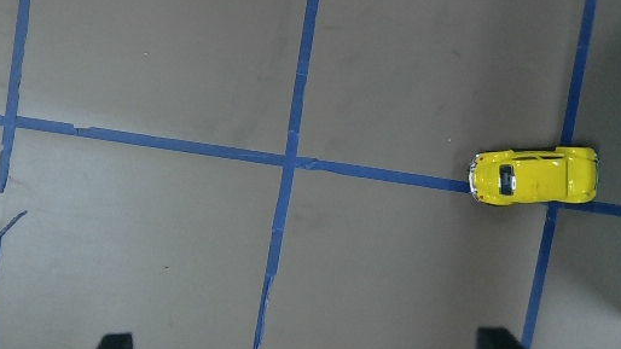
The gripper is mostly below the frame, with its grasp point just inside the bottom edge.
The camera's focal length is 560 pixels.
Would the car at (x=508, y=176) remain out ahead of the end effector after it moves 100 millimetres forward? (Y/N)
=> Y
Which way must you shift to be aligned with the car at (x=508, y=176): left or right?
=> Right
